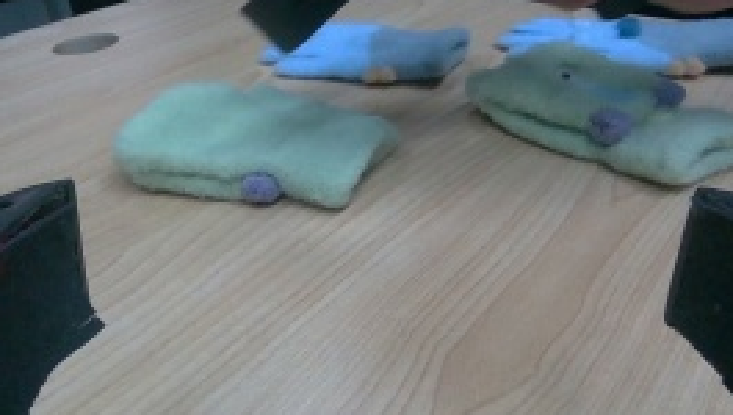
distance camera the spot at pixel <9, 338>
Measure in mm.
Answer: 70
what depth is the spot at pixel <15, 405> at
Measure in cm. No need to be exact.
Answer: 7
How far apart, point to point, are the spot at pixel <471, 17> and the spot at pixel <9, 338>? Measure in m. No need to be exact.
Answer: 0.42
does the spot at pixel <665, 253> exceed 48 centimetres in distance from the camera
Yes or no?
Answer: No.
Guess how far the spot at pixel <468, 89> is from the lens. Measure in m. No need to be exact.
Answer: 0.29
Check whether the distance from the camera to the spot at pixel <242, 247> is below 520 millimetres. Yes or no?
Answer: Yes.
